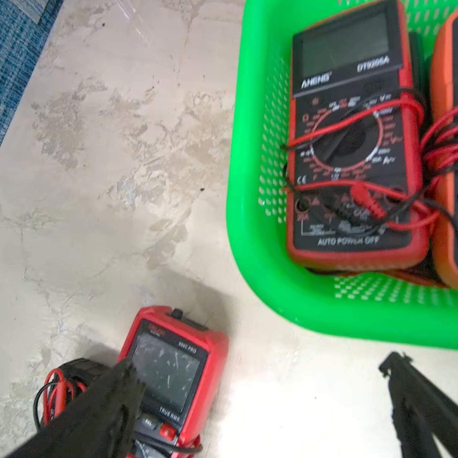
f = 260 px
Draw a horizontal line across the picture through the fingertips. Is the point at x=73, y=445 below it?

Yes

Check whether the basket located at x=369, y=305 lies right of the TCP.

Yes

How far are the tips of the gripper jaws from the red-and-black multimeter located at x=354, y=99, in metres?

0.174

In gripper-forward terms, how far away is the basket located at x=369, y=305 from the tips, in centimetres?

4.3

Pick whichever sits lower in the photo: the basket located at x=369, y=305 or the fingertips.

The fingertips

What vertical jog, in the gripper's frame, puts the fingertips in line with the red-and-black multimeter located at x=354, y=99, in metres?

up 0.082

